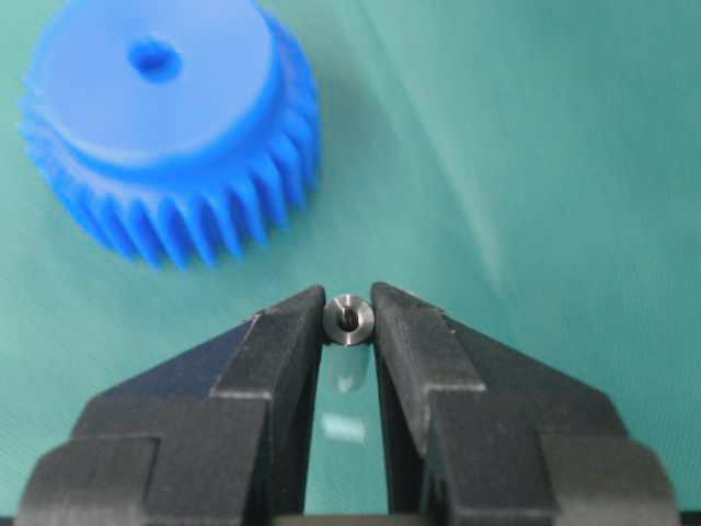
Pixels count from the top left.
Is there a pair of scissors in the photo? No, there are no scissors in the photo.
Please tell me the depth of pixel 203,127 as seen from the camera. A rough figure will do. 195 millimetres
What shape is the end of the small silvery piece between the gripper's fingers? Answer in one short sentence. Its end is round, with a dark hollow in the middle.
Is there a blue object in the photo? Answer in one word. Yes
